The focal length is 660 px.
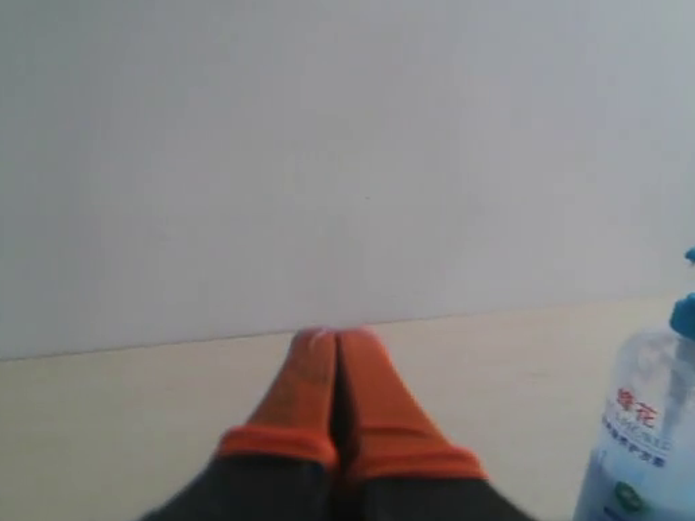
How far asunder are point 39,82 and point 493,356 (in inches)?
21.82

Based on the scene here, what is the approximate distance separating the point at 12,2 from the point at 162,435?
38.3 centimetres

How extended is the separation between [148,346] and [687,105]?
75.2 cm

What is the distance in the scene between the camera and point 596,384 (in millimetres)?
755

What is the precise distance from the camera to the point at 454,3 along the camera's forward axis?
69.2 cm

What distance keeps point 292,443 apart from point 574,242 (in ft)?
2.903

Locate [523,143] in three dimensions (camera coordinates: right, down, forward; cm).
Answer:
(21.4, -14.3, 80.5)

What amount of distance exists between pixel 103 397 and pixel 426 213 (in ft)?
1.321

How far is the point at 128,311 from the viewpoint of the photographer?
686mm

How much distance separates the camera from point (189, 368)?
68.0cm

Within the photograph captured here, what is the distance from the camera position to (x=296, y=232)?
2.386ft

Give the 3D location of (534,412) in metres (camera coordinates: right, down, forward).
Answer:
(0.187, 0.152, 0.689)

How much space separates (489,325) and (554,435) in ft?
0.710

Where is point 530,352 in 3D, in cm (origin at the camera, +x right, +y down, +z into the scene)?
(21.6, 10.8, 80.5)

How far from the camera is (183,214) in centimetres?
66.6

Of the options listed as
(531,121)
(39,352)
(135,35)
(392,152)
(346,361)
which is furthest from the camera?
(531,121)

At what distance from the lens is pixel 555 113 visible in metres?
0.807

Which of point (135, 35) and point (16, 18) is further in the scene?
point (135, 35)

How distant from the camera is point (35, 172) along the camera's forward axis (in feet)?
1.946

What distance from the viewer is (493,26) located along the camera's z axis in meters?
0.722

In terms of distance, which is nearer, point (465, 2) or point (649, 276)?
point (465, 2)

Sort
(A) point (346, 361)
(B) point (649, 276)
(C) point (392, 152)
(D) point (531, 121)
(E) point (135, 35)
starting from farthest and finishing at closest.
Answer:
1. (B) point (649, 276)
2. (D) point (531, 121)
3. (C) point (392, 152)
4. (E) point (135, 35)
5. (A) point (346, 361)

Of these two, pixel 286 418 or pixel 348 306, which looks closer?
pixel 286 418
